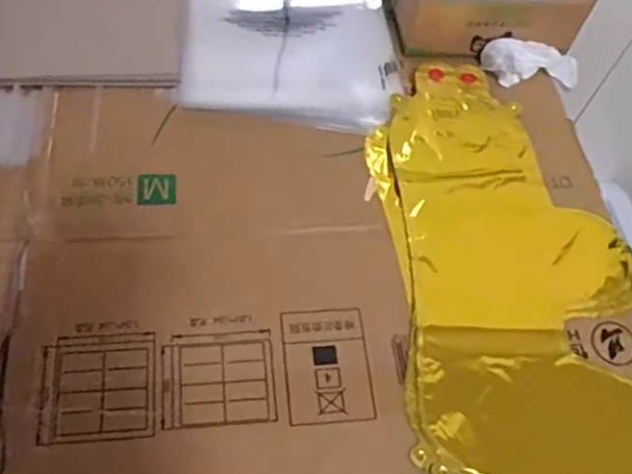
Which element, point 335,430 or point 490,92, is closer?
point 335,430

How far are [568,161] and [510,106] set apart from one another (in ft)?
0.25

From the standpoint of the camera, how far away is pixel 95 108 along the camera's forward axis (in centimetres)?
58.2

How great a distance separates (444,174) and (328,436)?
26.2 cm

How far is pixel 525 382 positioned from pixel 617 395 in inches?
2.70

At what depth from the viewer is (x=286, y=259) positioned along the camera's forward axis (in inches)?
20.64

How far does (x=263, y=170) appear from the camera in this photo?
1.877 feet

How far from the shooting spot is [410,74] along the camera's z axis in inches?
25.14

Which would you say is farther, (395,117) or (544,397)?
(395,117)

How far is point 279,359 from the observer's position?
1.575ft

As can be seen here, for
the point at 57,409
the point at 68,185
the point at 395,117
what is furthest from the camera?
the point at 395,117

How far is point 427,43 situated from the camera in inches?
25.48

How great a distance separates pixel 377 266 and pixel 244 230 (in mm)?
117

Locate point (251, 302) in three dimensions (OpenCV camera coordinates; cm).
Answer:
(-5.2, 5.3, 50.2)

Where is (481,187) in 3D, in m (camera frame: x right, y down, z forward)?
(0.149, -0.045, 0.574)

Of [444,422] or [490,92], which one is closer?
[444,422]

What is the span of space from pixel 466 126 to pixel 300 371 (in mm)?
292

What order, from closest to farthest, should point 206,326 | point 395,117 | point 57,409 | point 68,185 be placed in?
point 57,409 < point 206,326 < point 68,185 < point 395,117

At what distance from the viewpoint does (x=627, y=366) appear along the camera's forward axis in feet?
1.67

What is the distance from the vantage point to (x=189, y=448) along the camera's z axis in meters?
0.44

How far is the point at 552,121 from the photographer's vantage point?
0.65m

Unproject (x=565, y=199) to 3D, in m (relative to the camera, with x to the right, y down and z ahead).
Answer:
(0.227, -0.034, 0.584)

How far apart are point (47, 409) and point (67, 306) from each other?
0.08 metres
